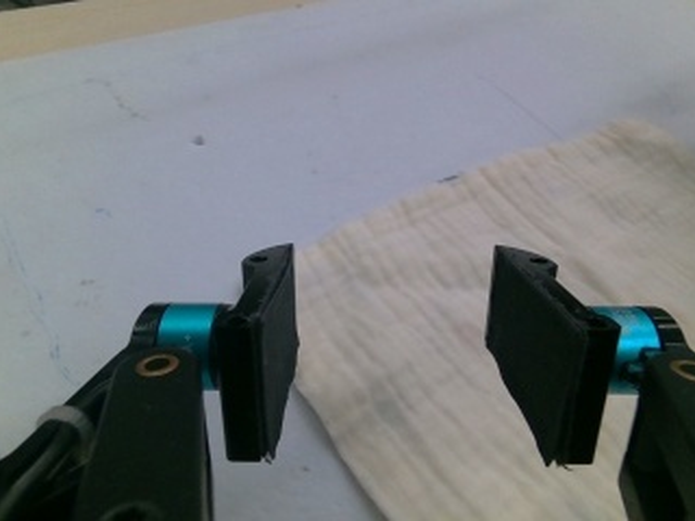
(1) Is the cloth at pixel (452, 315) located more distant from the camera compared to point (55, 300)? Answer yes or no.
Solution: yes
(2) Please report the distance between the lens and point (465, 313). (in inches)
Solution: 8.0 inches
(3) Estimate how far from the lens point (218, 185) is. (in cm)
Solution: 21.9 centimetres
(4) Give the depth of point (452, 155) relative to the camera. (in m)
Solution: 0.261 metres
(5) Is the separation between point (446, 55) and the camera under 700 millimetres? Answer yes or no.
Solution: yes
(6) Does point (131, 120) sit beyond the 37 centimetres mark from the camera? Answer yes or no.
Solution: no
